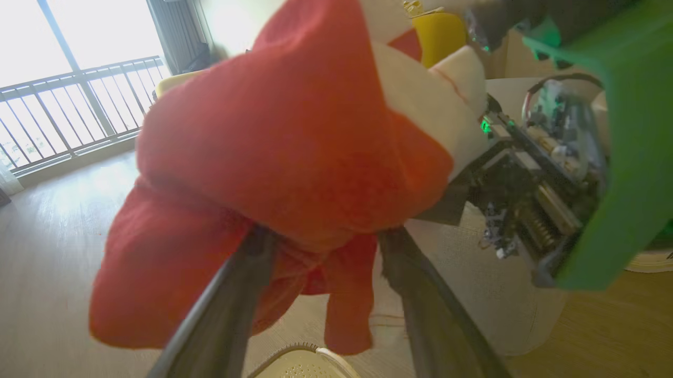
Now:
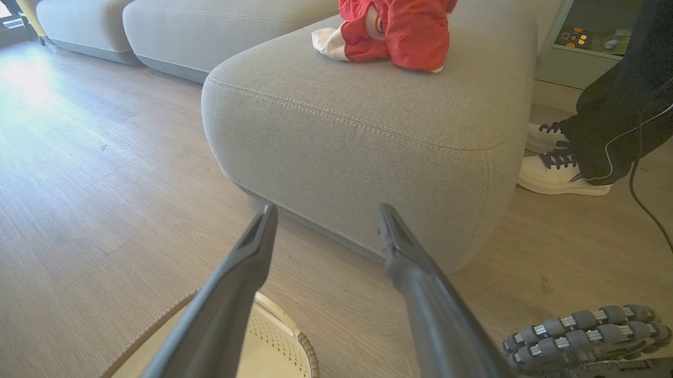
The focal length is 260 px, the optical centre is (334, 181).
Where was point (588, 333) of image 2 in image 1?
out of view
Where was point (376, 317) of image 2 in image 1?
out of view
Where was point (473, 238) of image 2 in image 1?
[535, 318]
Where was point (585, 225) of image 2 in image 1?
out of view
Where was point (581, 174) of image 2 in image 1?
out of view
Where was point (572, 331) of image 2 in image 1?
out of view
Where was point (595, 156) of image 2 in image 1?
out of view
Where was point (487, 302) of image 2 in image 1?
out of view
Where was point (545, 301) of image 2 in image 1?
out of view
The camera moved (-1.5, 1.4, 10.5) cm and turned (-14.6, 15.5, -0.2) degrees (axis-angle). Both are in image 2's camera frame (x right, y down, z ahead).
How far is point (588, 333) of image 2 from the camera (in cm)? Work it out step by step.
In image 1: out of view, so can't triangulate
Depth by eye ≈ 28.1 cm
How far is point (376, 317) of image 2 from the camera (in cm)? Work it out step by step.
In image 1: out of view, so can't triangulate
Depth by eye ≈ 47.9 cm
